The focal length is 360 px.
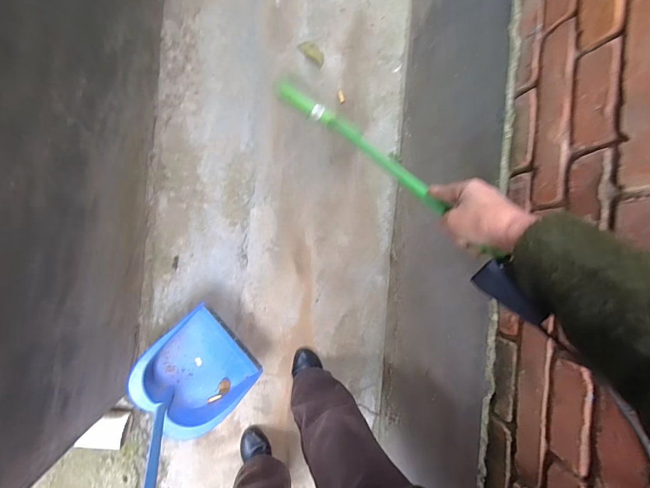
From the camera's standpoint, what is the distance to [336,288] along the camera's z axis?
1024 mm

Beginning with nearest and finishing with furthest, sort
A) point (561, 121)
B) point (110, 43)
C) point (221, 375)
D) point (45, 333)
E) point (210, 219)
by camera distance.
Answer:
point (561, 121) < point (45, 333) < point (110, 43) < point (221, 375) < point (210, 219)

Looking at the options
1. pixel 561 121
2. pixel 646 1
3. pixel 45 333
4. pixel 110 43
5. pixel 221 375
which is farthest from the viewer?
pixel 221 375

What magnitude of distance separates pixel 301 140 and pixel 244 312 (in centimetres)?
50.4

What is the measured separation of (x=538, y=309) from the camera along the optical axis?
0.317 metres

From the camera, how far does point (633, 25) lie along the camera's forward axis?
1.237 ft

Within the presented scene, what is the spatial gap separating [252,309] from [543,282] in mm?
823

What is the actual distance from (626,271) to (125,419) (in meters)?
0.973

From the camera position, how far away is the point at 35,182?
47.5 centimetres

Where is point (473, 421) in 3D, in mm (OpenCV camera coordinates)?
(237, 283, 574)

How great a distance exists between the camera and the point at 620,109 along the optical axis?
1.252 feet

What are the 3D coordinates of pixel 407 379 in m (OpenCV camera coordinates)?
(0.192, 0.313, 0.834)

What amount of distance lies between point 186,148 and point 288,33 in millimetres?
439

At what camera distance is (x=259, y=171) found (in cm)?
101.3

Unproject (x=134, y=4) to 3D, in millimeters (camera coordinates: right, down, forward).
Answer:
(-398, -498, 751)

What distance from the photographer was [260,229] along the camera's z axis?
101.1 centimetres

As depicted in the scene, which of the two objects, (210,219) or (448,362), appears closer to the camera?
(448,362)

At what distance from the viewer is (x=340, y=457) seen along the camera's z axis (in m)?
0.551

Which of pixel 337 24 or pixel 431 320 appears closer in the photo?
pixel 431 320

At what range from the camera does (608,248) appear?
26.7 cm

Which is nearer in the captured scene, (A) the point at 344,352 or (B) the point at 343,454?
(B) the point at 343,454

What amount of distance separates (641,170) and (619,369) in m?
0.222

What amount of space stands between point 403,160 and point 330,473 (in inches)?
30.20
